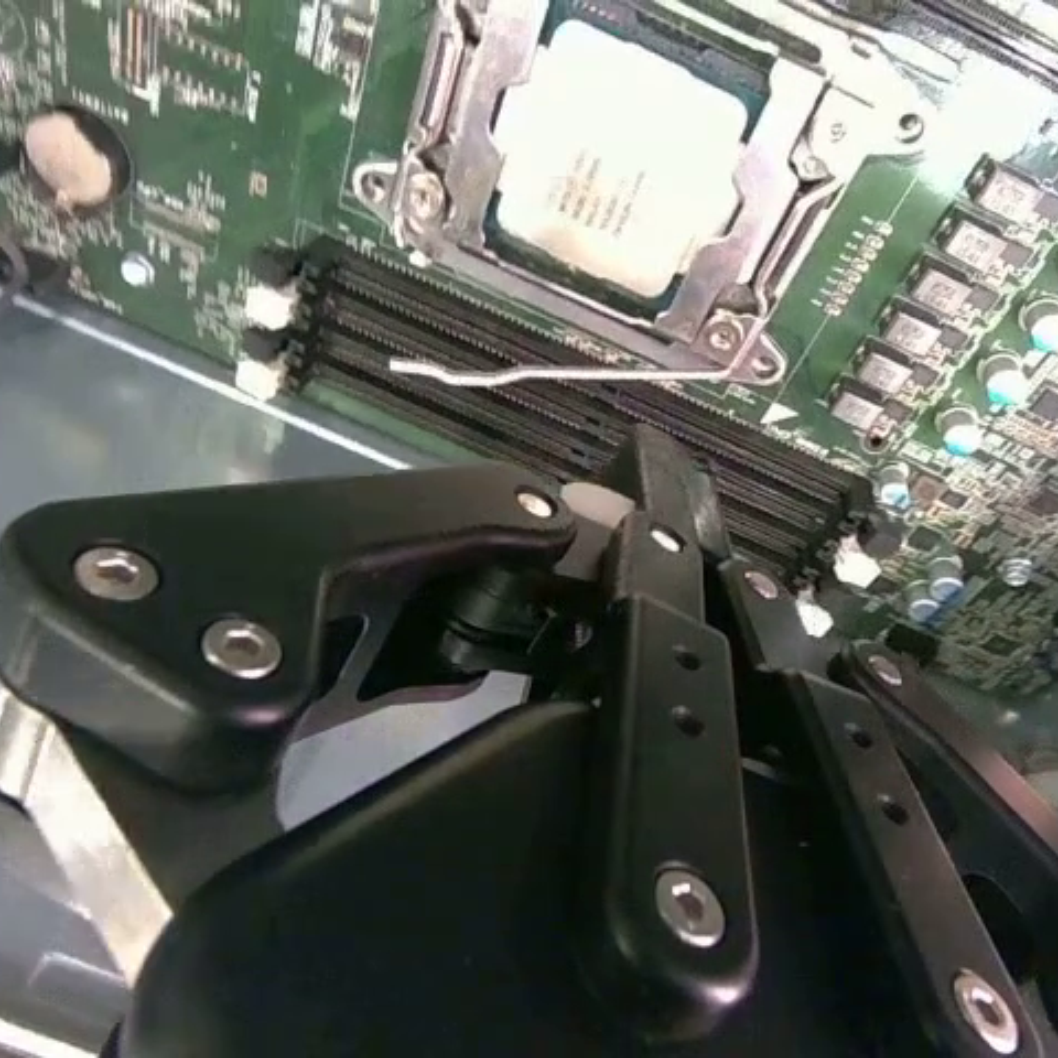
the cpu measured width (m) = 0.046
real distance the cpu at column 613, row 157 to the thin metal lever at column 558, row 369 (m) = 0.053
